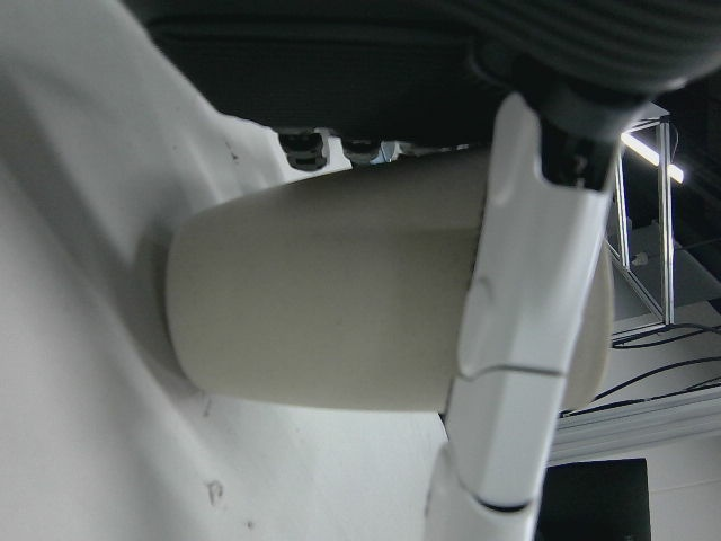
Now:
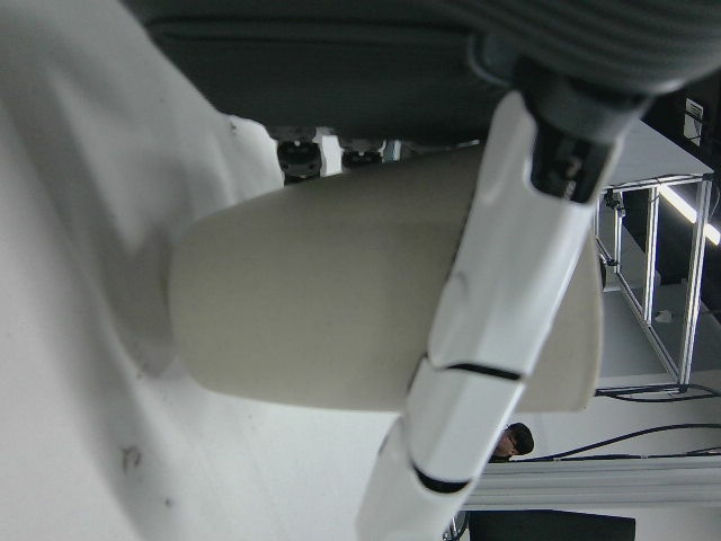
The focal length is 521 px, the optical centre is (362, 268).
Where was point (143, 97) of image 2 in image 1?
[160, 149]
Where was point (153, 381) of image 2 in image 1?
[218, 416]
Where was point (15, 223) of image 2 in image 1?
[87, 297]
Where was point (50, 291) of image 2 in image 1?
[125, 353]
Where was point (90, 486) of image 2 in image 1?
[189, 523]
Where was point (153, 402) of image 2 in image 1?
[221, 435]
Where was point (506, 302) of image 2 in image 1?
moved
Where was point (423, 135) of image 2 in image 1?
on the gripper
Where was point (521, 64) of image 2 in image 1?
on the gripper
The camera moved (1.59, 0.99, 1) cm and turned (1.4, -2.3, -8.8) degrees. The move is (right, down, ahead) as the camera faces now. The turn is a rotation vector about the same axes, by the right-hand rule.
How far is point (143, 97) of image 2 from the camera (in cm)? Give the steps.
Match in image 1: (160, 149)
Lens distortion: small
Without the rotation = (160, 149) rotated by (-1.4, 2.3, 8.8) degrees = (204, 137)
Shift in x = 204 - 143 = 61 px
Pixels from centre = 204 - 362 = -158 px
Depth = (focal length * move right - pixels from centre * move ahead) / shift = (521 * 1.59 - (-158) * 1) / 61 = (828.39 - (-158)) / 61 = 986.39 / 61 = 16.2 cm
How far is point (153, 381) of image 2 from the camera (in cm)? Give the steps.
Match in image 1: (218, 416)
Lens distortion: small
Without the rotation = (218, 416) rotated by (-1.4, 2.3, 8.8) degrees = (218, 406)
Shift in x = 218 - 153 = 65 px
Pixels from centre = 218 - 362 = -144 px
Depth = (focal length * move right - pixels from centre * move ahead) / shift = (521 * 1.59 - (-144) * 1) / 65 = (828.39 - (-144)) / 65 = 972.39 / 65 = 15.0 cm
